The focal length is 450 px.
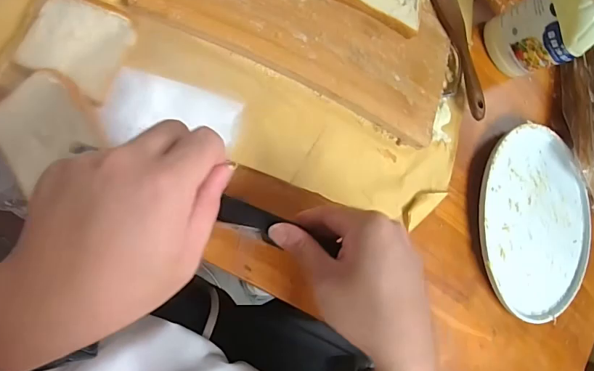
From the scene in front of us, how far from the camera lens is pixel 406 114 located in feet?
1.455

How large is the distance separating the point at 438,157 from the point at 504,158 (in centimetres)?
9.7

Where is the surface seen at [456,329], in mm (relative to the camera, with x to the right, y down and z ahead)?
(187, 146, 461)

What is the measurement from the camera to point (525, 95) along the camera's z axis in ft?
1.785

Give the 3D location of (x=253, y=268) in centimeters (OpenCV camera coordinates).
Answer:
(-3.9, 7.4, 39.6)

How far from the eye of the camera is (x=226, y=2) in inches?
15.75

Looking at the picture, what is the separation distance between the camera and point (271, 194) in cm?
40.0

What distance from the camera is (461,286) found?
47.0 centimetres

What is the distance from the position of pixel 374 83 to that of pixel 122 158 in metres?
0.299

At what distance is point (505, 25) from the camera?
490 mm

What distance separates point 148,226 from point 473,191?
40.1 cm

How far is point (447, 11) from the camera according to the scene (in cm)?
47.8

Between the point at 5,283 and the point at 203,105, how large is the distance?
0.800 feet

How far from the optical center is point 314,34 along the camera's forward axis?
42.4 cm

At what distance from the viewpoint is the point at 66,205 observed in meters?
0.198

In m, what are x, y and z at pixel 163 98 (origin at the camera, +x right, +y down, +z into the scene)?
(-0.113, -0.079, 0.379)
